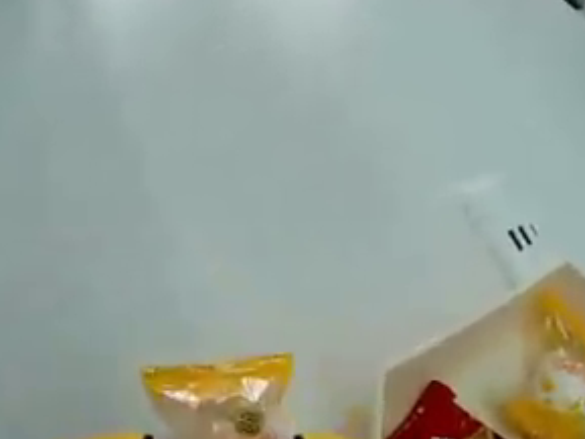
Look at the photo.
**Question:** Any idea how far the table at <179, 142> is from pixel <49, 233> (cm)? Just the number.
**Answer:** 8.0

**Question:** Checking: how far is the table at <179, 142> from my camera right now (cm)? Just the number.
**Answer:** 21.1

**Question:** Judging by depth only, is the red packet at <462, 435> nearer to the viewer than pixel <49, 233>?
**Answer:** Yep.

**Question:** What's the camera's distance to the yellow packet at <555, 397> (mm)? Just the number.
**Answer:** 145

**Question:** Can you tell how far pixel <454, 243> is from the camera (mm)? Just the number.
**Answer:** 211

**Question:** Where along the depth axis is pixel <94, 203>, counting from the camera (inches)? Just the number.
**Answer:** 7.1

